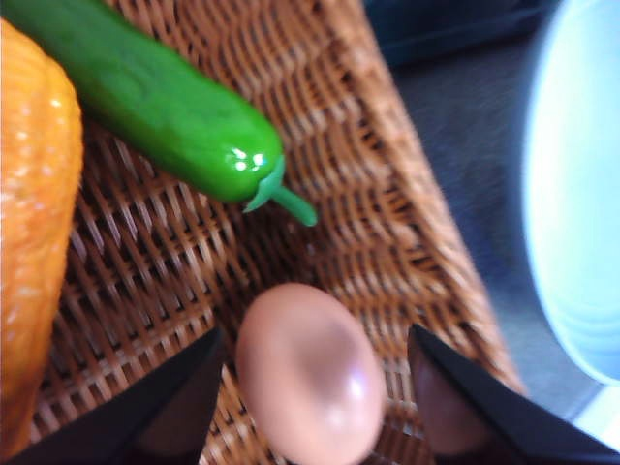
- The surface at (84,112) is how far from the camera?
- Estimated at 5.1 inches.
- the camera and the egg @ (307,372) more than 8 inches apart?
- No
- How far from the camera would you say the green cucumber @ (154,102) is?
- Estimated at 4.9 inches.
- Find the real distance, not the image one, between the green cucumber @ (154,102) and the surface at (84,112).
- That's roughly 0.9 inches.
- What's the range from the camera to the orange vegetable @ (34,232)?
- I'd say 3.9 inches.
- how about the surface at (258,396), is it farther than 3 inches from the camera
- Yes
- What's the distance from my viewpoint to the surface at (119,223)?
- Around 5.7 inches.
- In this picture, how far from the camera is the surface at (511,327)?
- Looks like 9.5 inches.
